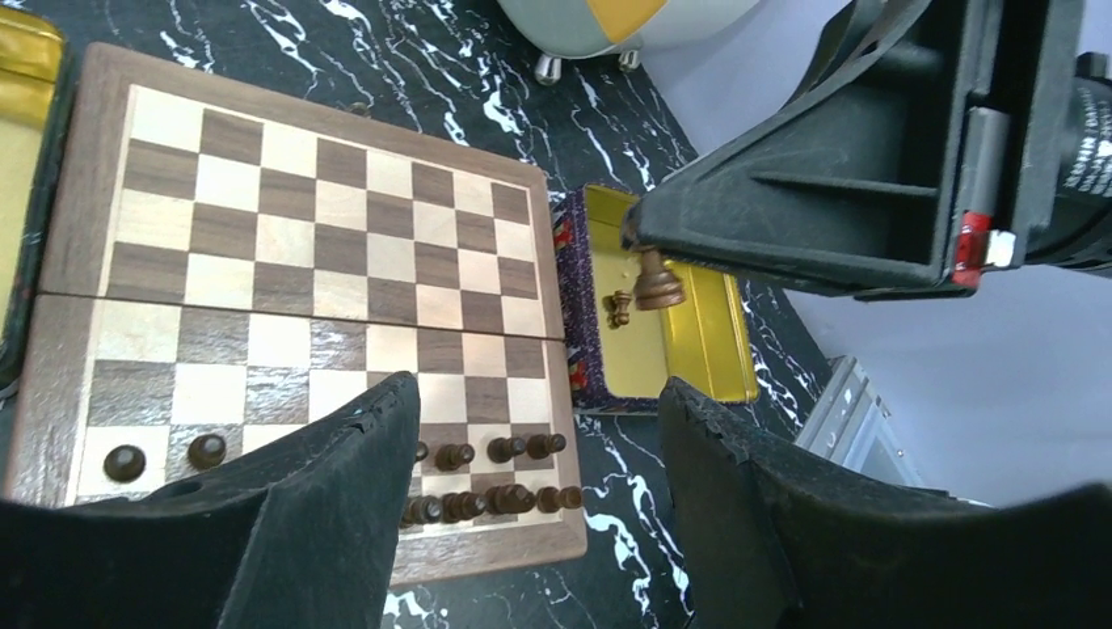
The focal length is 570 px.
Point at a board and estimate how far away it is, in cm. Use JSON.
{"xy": [299, 252], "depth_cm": 31.9}
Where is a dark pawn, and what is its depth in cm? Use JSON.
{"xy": [125, 461], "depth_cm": 24.0}
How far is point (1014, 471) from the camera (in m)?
0.630
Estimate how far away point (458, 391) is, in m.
0.348
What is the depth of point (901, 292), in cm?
17.8
